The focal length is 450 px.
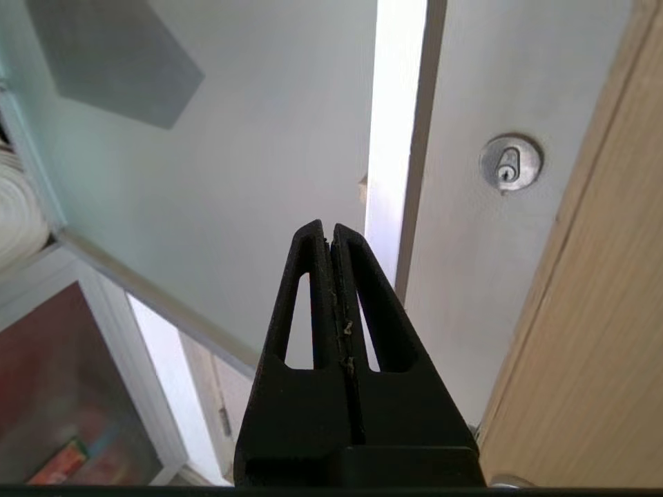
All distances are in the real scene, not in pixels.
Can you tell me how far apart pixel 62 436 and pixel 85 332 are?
0.218 m

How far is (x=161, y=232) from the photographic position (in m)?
0.511

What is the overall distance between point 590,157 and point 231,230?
0.996ft

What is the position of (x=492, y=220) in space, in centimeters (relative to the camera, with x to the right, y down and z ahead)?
(14.6, -2.6, 42.3)

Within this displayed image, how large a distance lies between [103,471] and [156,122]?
886mm

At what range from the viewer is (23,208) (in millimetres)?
658

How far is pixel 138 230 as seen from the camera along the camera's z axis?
541 millimetres

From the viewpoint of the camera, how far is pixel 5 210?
636 millimetres

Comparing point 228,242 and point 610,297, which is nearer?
point 610,297

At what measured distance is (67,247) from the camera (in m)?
0.694

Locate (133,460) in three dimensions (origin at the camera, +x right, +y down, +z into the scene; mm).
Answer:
(-476, 509, 1025)

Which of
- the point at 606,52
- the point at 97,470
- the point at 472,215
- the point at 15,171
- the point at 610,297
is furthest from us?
the point at 97,470

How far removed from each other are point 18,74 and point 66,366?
1.700 ft

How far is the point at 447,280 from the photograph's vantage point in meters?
0.482

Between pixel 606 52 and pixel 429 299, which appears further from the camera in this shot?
pixel 429 299

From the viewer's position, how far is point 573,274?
0.823 feet

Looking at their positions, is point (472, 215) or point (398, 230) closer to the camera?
point (398, 230)

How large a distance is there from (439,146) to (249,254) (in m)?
0.203

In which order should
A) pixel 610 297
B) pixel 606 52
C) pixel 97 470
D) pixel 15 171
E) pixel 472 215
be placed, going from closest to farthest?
pixel 610 297, pixel 606 52, pixel 472 215, pixel 15 171, pixel 97 470

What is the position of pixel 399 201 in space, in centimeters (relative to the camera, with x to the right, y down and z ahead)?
(3.9, -2.7, 26.3)

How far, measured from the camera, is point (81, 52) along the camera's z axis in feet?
1.378

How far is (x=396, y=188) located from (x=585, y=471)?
0.771ft

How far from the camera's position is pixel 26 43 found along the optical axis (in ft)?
1.547
